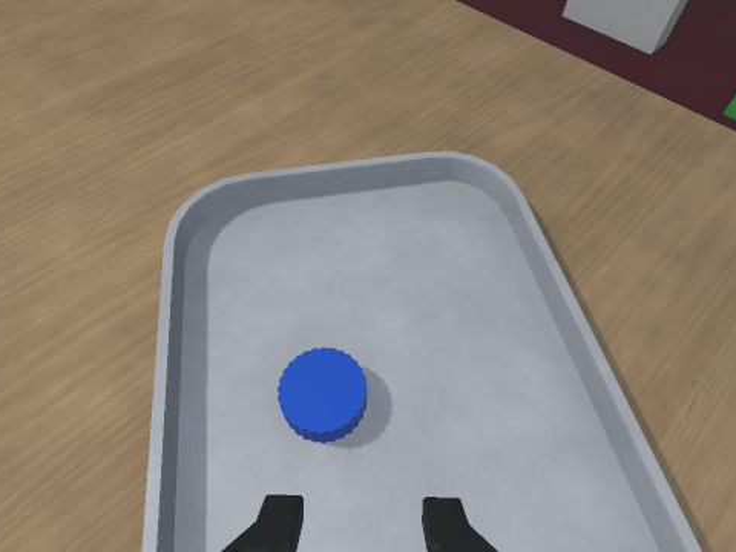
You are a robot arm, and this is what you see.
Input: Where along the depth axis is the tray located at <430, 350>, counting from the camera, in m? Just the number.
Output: 0.242
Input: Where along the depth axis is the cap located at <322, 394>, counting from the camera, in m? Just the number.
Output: 0.212
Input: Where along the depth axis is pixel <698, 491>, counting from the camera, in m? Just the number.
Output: 0.208
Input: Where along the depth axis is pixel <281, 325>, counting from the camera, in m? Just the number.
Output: 0.249
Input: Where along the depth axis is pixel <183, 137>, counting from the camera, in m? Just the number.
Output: 0.337
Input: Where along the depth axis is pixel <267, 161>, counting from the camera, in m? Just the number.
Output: 0.323
